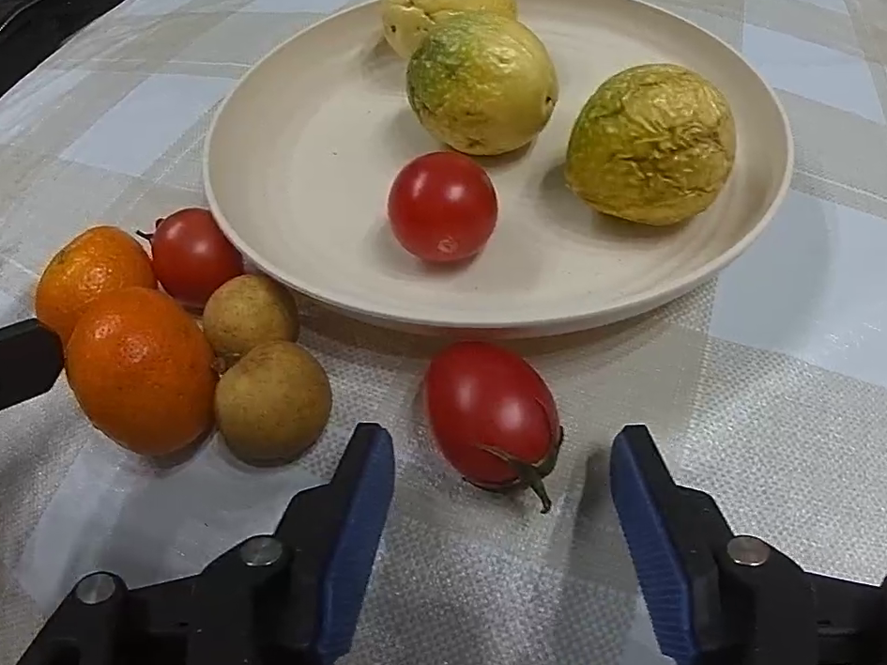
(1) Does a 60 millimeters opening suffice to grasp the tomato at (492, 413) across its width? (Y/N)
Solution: Y
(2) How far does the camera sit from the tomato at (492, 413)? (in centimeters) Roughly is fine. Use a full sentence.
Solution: The distance from the camera to the tomato at (492, 413) is 11 centimeters.
